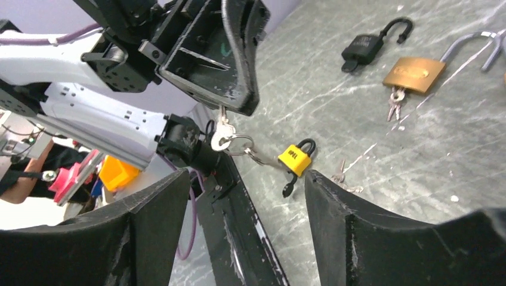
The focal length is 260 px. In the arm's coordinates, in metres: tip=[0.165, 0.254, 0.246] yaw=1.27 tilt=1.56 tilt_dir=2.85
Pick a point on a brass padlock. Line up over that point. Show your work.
Brass padlock: pixel (415, 72)
Going straight down, the gripper lands at: (383, 262)
Offset right in the image: about 0.121 m
Offset up in the image: about 0.228 m
Image right, in the arm's axes = (cos(yaw), sin(yaw)) = (cos(1.27), sin(1.27)) = (0.296, 0.955)
Image up, in the arm's axes = (-sin(yaw), cos(yaw)) = (-0.955, 0.296)
Move = offset right * image right + offset up * image up = 0.121 * (0.296, 0.955) + 0.228 * (-0.955, 0.296) = (-0.182, 0.183) m
New position = tip + move = (0.165, 0.254) + (-0.182, 0.183) = (-0.017, 0.437) m
Distance to move = sqrt((-0.182)^2 + 0.183^2) = 0.258 m
Lined up already (within 0.02 m)? 0.258 >= 0.02, so no
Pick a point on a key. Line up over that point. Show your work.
Key: pixel (225, 129)
Going straight down, the gripper lands at: (383, 262)
Offset right in the image: about -0.007 m
Offset up in the image: about 0.028 m
Image right, in the arm's axes = (cos(yaw), sin(yaw)) = (cos(1.27), sin(1.27)) = (0.296, 0.955)
Image up, in the arm's axes = (-sin(yaw), cos(yaw)) = (-0.955, 0.296)
Move = offset right * image right + offset up * image up = -0.007 * (0.296, 0.955) + 0.028 * (-0.955, 0.296) = (-0.029, 0.002) m
New position = tip + move = (0.165, 0.254) + (-0.029, 0.002) = (0.136, 0.256) m
Distance to move = sqrt((-0.029)^2 + 0.002^2) = 0.029 m
Lined up already (within 0.02 m)? 0.029 >= 0.02, so no
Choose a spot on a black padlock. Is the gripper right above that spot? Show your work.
Black padlock: pixel (359, 53)
Going straight down, the gripper lands at: (383, 262)
Offset right in the image: about 0.067 m (measured in the arm's xy plane; from this camera angle, the point appears left of the landing spot)
Offset up in the image: about 0.315 m
Image right, in the arm's axes = (cos(yaw), sin(yaw)) = (cos(1.27), sin(1.27)) = (0.296, 0.955)
Image up, in the arm's axes = (-sin(yaw), cos(yaw)) = (-0.955, 0.296)
Move = offset right * image right + offset up * image up = 0.067 * (0.296, 0.955) + 0.315 * (-0.955, 0.296) = (-0.281, 0.157) m
New position = tip + move = (0.165, 0.254) + (-0.281, 0.157) = (-0.116, 0.411) m
Distance to move = sqrt((-0.281)^2 + 0.157^2) = 0.322 m
Lined up (within 0.02 m)? 0.322 >= 0.02, so no
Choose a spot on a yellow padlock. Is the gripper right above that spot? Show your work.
Yellow padlock: pixel (296, 158)
Going straight down, the gripper lands at: (383, 262)
Offset right in the image: about -0.080 m
Offset up in the image: about 0.166 m
Image right, in the arm's axes = (cos(yaw), sin(yaw)) = (cos(1.27), sin(1.27)) = (0.296, 0.955)
Image up, in the arm's axes = (-sin(yaw), cos(yaw)) = (-0.955, 0.296)
Move = offset right * image right + offset up * image up = -0.080 * (0.296, 0.955) + 0.166 * (-0.955, 0.296) = (-0.182, -0.027) m
New position = tip + move = (0.165, 0.254) + (-0.182, -0.027) = (-0.017, 0.227) m
Distance to move = sqrt((-0.182)^2 + (-0.027)^2) = 0.184 m
Lined up (within 0.02 m)? 0.184 >= 0.02, so no
